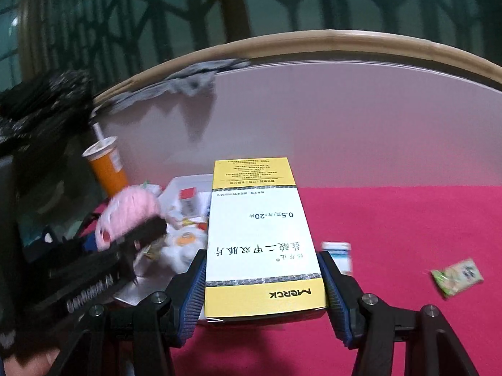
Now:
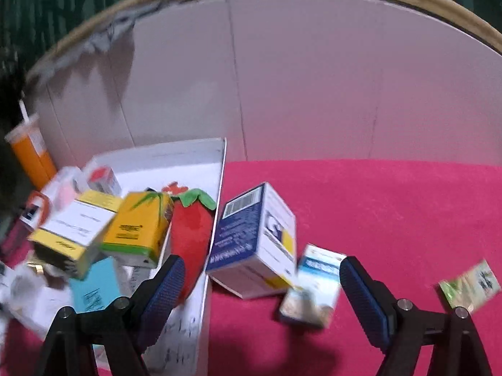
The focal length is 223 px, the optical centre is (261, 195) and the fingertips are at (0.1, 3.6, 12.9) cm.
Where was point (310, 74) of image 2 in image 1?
[345, 122]
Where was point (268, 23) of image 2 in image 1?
[316, 83]
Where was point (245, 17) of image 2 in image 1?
[300, 78]
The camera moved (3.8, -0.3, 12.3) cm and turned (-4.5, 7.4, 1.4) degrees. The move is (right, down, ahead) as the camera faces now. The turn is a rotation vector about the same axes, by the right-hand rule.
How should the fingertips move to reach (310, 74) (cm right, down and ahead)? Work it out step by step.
Same point in image 1: (345, 122)
Lens distortion: too large to triangulate
Estimated depth ≈ 24.6 cm
Right of the camera ≈ 6.2 cm
Down from the camera ≈ -15.2 cm
From the fingertips = (right, down, depth) - fingertips = (6.2, -15.2, 24.6) - (0.1, 3.6, 12.9) = (6.1, -18.8, 11.7) cm
Is that point where the fingertips would close? no
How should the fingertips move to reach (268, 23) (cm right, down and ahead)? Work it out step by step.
Same point in image 1: (316, 83)
Lens distortion: too large to triangulate
Estimated depth ≈ 20.7 cm
Right of the camera ≈ 0.8 cm
Down from the camera ≈ -20.5 cm
From the fingertips = (right, down, depth) - fingertips = (0.8, -20.5, 20.7) - (0.1, 3.6, 12.9) = (0.7, -24.1, 7.8) cm
Is that point where the fingertips would close? no
